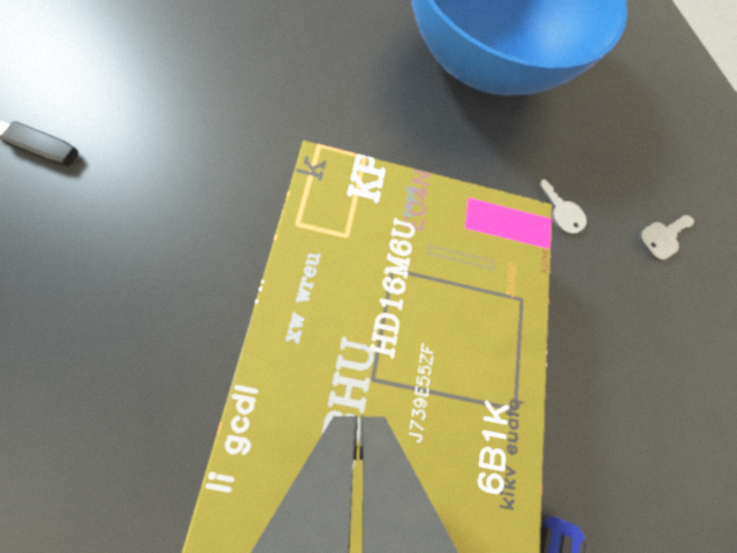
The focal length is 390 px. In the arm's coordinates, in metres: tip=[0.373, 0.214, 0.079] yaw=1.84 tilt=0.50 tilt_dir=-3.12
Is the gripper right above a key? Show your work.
Key: at (564, 212)
Spot straight below the gripper: (350, 418)
Error right in the image ≈ 0.135 m
Error up in the image ≈ 0.119 m
Image right, in the arm's axes = (cos(yaw), sin(yaw)) = (cos(1.84), sin(1.84)) = (-0.266, 0.964)
Image up, in the arm's axes = (-sin(yaw), cos(yaw)) = (-0.964, -0.266)
Move = error right * image right + error up * image up = 0.135 * (-0.266, 0.964) + 0.119 * (-0.964, -0.266) = (-0.151, 0.098) m
Target = tip + move = (0.373, 0.214) + (-0.151, 0.098) = (0.222, 0.312) m
Length of the move = sqrt((-0.151)^2 + 0.098^2) = 0.180 m
Lined up (within 0.02 m)? 0.180 >= 0.02, so no
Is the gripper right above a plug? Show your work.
Plug: at (38, 143)
Spot straight below the gripper: (350, 418)
Error right in the image ≈ -0.161 m
Error up in the image ≈ 0.128 m
Image right, in the arm's axes = (cos(yaw), sin(yaw)) = (cos(1.84), sin(1.84)) = (-0.266, 0.964)
Image up, in the arm's axes = (-sin(yaw), cos(yaw)) = (-0.964, -0.266)
Move = error right * image right + error up * image up = -0.161 * (-0.266, 0.964) + 0.128 * (-0.964, -0.266) = (-0.081, -0.189) m
Target = tip + move = (0.373, 0.214) + (-0.081, -0.189) = (0.292, 0.025) m
Length of the move = sqrt((-0.081)^2 + (-0.189)^2) = 0.206 m
Lined up (within 0.02 m)? 0.206 >= 0.02, so no
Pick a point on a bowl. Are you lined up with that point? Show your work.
Bowl: at (519, 38)
Spot straight below the gripper: (350, 418)
Error right in the image ≈ 0.118 m
Error up in the image ≈ 0.256 m
Image right, in the arm's axes = (cos(yaw), sin(yaw)) = (cos(1.84), sin(1.84)) = (-0.266, 0.964)
Image up, in the arm's axes = (-sin(yaw), cos(yaw)) = (-0.964, -0.266)
Move = error right * image right + error up * image up = 0.118 * (-0.266, 0.964) + 0.256 * (-0.964, -0.266) = (-0.278, 0.046) m
Target = tip + move = (0.373, 0.214) + (-0.278, 0.046) = (0.095, 0.260) m
Length of the move = sqrt((-0.278)^2 + 0.046^2) = 0.282 m
Lined up (within 0.02 m)? 0.282 >= 0.02, so no
